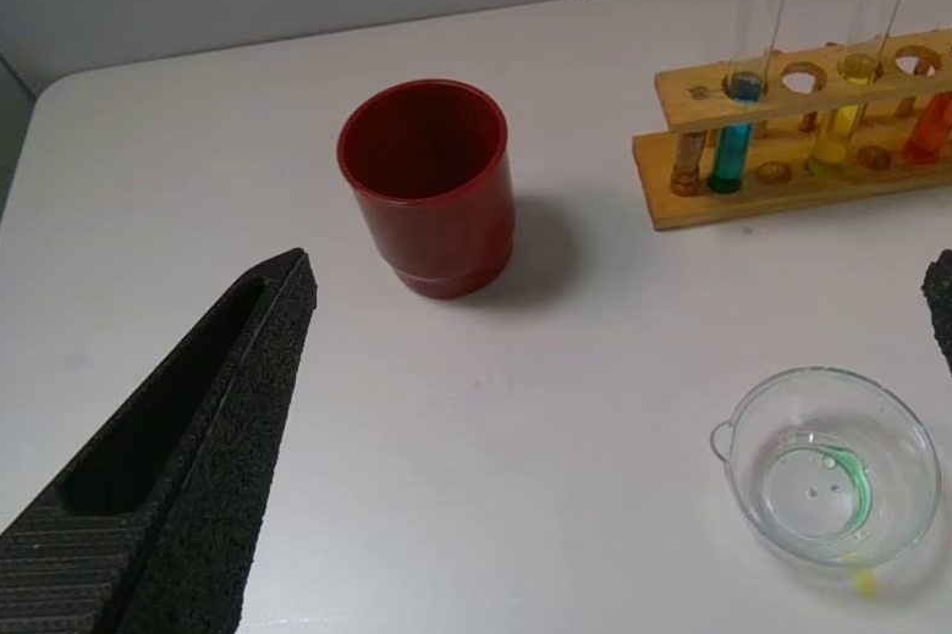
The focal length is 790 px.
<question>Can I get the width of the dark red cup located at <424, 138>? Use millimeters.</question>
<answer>72 millimetres</answer>
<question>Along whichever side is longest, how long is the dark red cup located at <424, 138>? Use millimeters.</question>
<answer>111 millimetres</answer>
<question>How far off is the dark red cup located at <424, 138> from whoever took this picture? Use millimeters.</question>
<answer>423 millimetres</answer>
